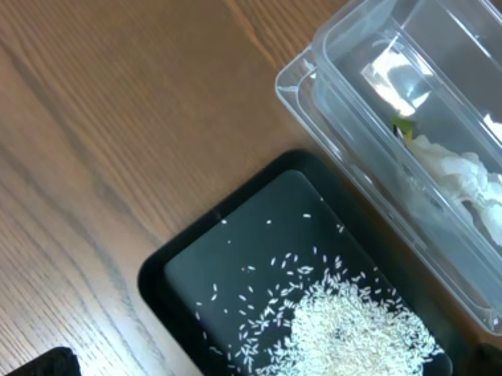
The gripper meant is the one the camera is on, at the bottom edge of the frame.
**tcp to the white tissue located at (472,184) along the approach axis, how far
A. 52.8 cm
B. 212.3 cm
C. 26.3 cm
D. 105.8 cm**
C

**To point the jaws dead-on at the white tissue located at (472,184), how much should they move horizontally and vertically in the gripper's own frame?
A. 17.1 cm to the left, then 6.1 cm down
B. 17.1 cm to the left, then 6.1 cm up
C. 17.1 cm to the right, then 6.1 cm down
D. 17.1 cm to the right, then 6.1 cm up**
C

